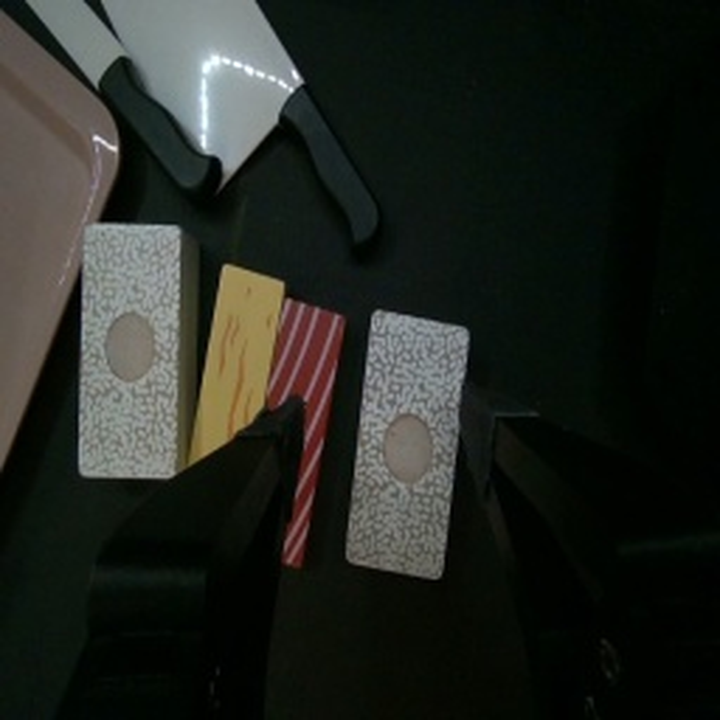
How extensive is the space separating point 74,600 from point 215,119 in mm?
166

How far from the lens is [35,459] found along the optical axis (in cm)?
19.1

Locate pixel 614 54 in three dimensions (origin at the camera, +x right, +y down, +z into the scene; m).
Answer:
(0.107, -0.096, 0.183)

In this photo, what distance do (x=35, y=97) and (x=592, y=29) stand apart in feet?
0.761

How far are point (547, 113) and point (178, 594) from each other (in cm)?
18.9

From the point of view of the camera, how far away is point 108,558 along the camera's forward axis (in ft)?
0.237

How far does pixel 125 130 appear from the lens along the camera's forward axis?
185mm

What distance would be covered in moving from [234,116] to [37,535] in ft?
0.525

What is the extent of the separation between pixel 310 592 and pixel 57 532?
0.368 feet

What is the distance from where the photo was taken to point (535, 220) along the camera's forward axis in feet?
0.600

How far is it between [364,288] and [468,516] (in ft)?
0.272

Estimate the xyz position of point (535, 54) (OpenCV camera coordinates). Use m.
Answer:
(0.074, -0.097, 0.184)

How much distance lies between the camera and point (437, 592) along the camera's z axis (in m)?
0.182

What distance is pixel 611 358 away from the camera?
0.182 m

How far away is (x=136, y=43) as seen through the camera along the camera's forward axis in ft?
0.606

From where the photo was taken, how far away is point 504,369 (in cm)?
18.2

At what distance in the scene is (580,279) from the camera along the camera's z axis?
0.182 m

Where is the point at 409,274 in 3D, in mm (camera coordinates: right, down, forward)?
(21, -27, 183)
